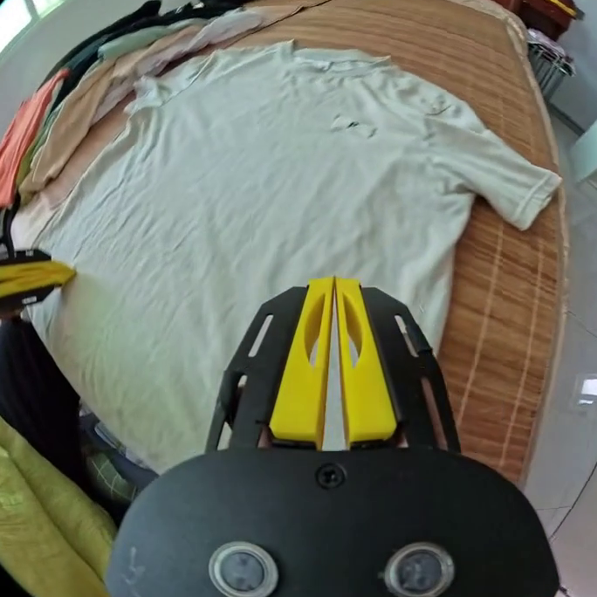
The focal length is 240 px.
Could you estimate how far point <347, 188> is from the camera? 9.5 inches.
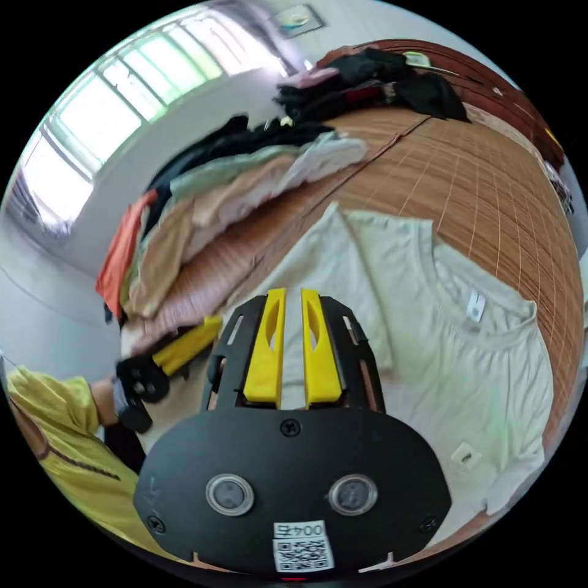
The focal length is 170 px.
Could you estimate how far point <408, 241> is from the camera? 7.5 inches.
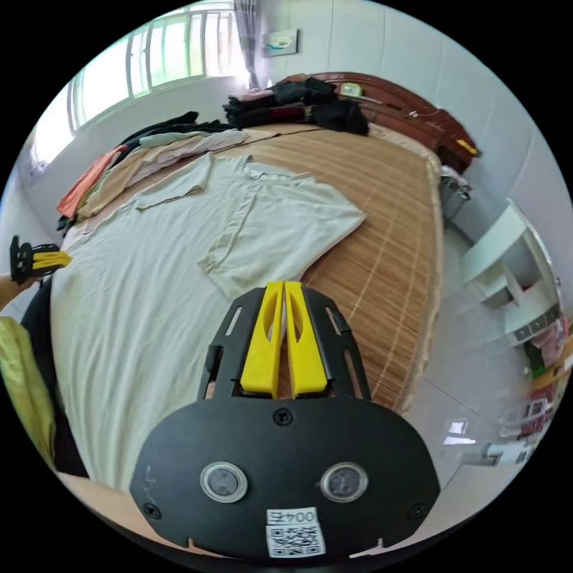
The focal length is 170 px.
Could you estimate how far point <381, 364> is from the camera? 6.2 inches.
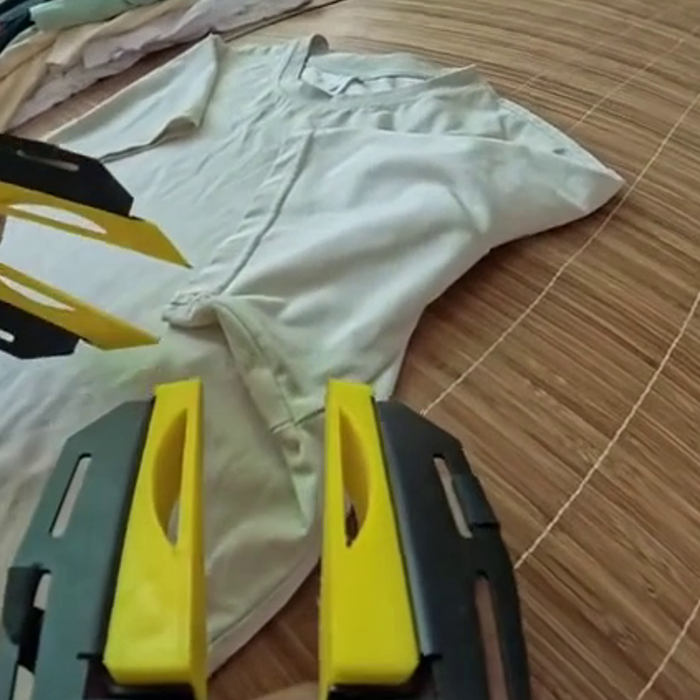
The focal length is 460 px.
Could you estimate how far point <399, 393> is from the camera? 7.6 inches.
